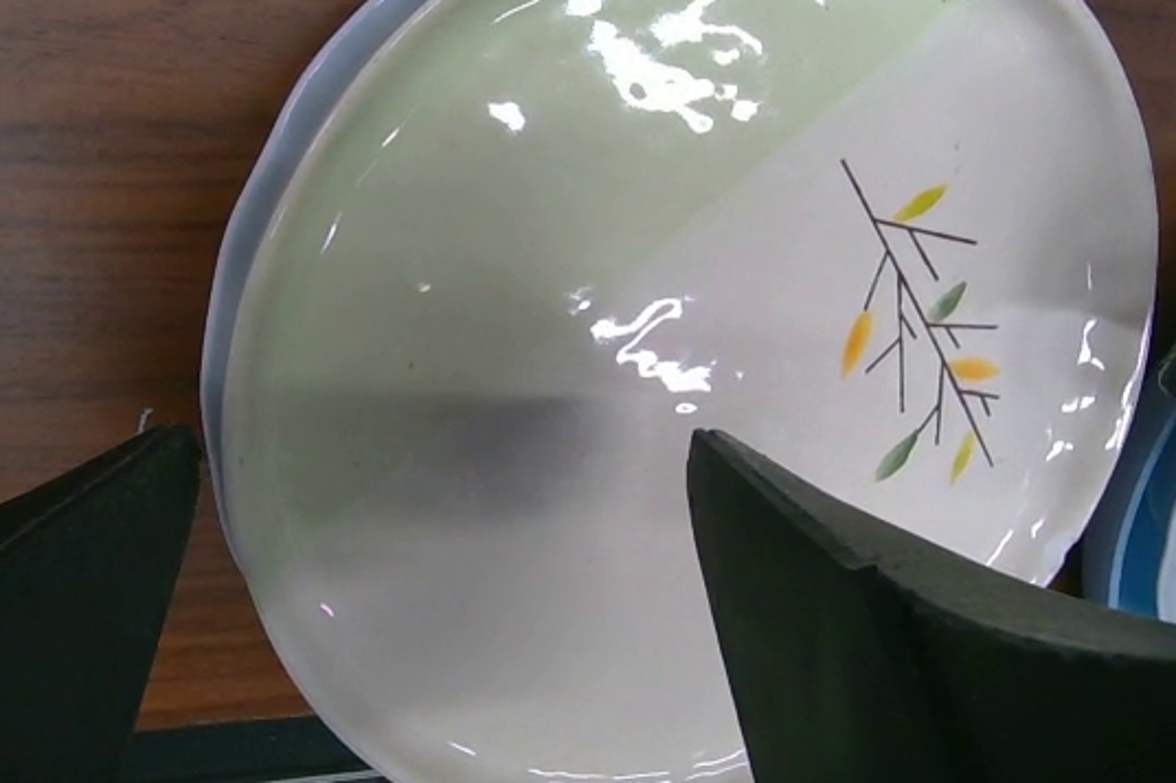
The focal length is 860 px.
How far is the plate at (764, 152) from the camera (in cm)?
16.8
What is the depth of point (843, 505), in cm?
10.5
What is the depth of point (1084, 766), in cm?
5.5
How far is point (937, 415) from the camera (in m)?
0.197
